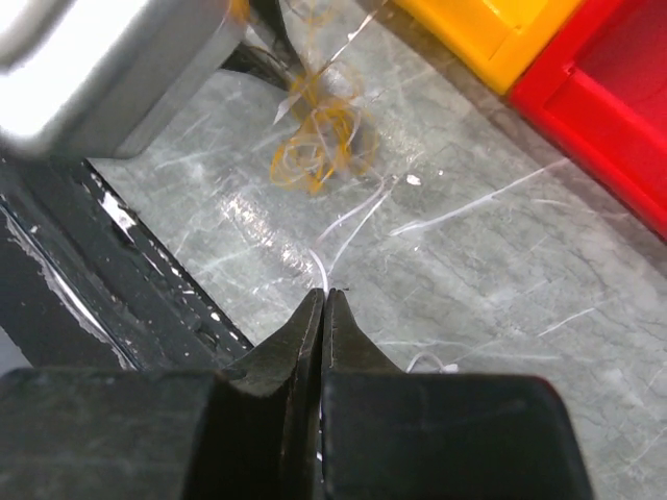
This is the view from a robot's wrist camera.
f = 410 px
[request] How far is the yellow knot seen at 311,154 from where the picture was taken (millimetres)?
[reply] 240 mm
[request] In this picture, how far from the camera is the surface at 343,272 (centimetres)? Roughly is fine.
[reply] 23 cm
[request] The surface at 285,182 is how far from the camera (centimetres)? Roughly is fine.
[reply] 24 cm
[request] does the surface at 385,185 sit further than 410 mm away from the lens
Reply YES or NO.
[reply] NO
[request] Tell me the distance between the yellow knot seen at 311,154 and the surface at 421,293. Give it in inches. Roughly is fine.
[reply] 4 in
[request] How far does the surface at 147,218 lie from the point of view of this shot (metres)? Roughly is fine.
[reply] 0.26 m
